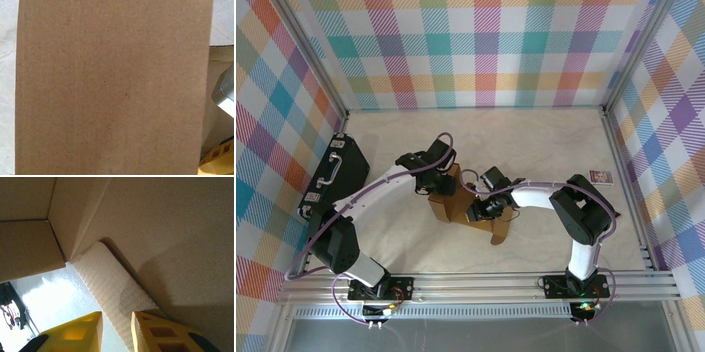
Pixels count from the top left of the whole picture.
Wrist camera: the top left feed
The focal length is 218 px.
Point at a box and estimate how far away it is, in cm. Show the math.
Pixel: (111, 87)
Edge pixels: (15, 108), (203, 108)
Apparent size = 203 - 15 = 188 px
Real size ≈ 4.9 cm
Distance = focal length × real size / apparent size = 218 × 4.9 / 188 = 5.7 cm
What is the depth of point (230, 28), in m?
0.209
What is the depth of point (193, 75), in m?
0.055
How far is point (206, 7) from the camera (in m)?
0.053
